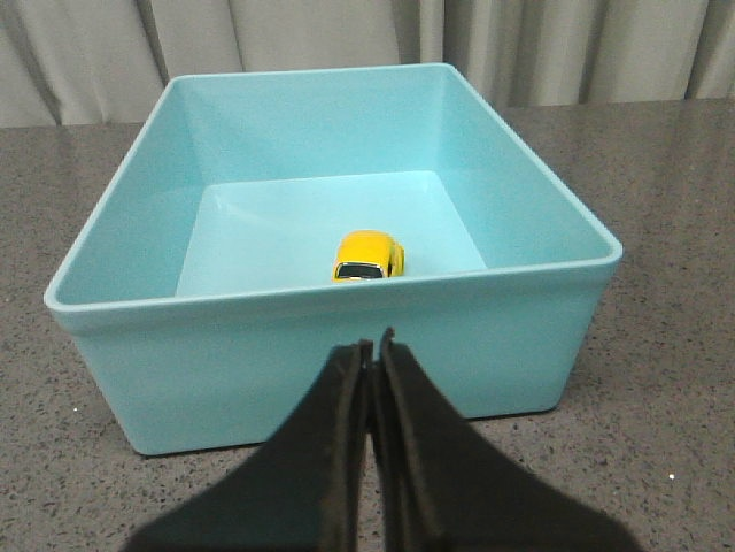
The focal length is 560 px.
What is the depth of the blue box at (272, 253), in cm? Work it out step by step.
Physical span ≈ 24.0 cm
Edges: (52, 279), (596, 217)
Span in pixels = √((596 - 52)² + (279 - 217)²) = 548 px
Distance = focal length × physical span / span in pixels = 560 × 24.0 / 548 = 24.5 cm
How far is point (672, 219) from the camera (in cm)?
46.1
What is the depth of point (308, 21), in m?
0.63
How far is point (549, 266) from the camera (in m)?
0.23
